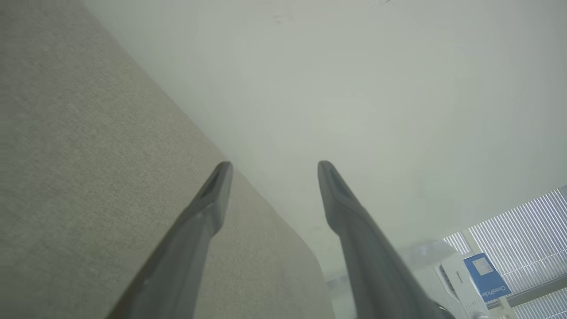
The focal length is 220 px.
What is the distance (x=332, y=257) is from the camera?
107.6 cm

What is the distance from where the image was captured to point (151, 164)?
0.866 feet

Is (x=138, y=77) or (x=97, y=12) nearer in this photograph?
(x=138, y=77)

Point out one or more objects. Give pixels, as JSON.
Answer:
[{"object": "blue label", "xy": [482, 277]}]

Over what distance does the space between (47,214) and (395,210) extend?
1065 millimetres

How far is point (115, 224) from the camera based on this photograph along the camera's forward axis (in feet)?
0.621

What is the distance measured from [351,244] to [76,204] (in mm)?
214

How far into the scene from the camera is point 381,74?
606 mm

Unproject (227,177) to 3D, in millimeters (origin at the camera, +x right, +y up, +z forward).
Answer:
(-24, -11, 97)

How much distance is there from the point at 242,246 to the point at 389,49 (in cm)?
59.6

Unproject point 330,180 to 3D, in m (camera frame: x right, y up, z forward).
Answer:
(0.021, -0.012, 0.090)

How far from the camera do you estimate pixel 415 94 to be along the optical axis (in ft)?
2.142

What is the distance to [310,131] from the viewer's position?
0.672m

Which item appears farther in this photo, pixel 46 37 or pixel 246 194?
pixel 246 194

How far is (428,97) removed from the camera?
0.665 metres

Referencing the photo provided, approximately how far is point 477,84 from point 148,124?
0.904m

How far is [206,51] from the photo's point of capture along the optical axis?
1.679 feet

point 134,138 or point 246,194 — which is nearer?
point 134,138
